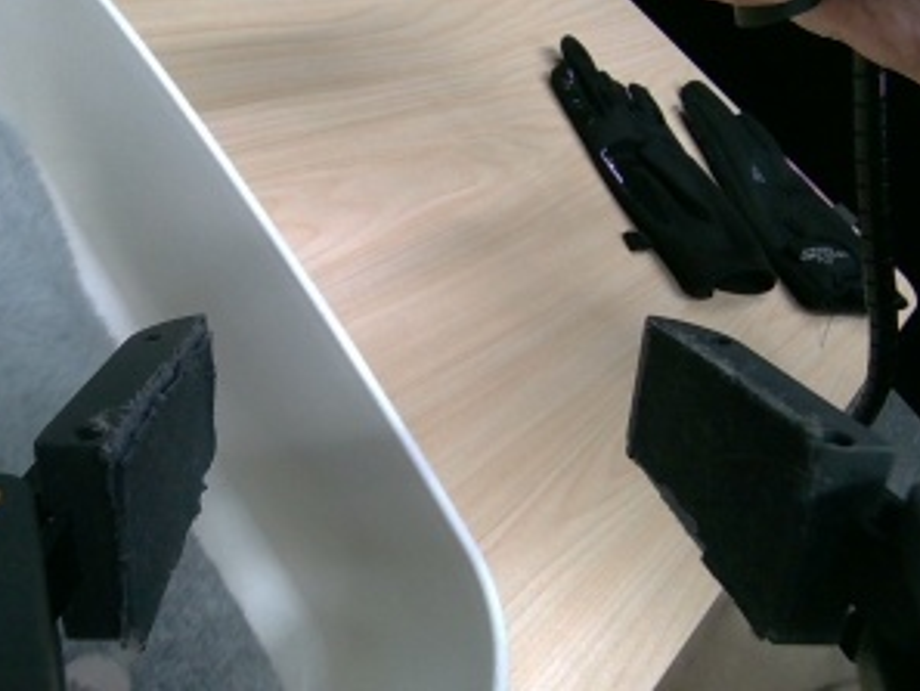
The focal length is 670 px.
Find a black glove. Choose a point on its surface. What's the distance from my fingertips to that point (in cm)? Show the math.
Where the fingertips would meet: pixel (423, 363), depth ~ 11.4 cm
Black glove: pixel (683, 215), depth ~ 42.5 cm
Forward = object depth - fingertip depth = 42.5 - 11.4 = 31.1 cm
Right of the fingertips ~ 19.1 cm
Down from the fingertips ~ -7.3 cm
Straight-line distance = sqrt(forward**2 + right**2 + down**2) = sqrt(31.1**2 + 19.1**2 + (-7.3)**2) = 37.2 cm
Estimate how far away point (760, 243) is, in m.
0.461
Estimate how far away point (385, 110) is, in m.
0.382
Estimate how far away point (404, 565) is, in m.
0.167
